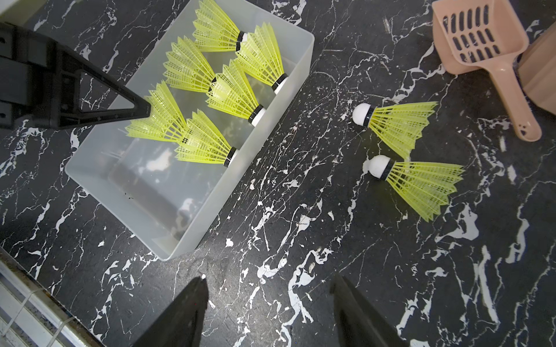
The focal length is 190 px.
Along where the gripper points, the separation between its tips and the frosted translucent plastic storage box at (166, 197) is 0.17 m.
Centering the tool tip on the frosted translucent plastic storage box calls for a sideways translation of 0.14 m left.
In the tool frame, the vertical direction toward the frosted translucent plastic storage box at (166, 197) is down.
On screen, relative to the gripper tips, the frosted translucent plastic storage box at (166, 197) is higher.
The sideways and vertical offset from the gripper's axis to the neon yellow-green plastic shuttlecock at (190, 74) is 0.10 m left and 0.09 m up.
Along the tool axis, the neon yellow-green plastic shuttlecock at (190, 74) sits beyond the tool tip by 0.21 m.
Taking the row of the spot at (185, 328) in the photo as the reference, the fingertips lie above it.
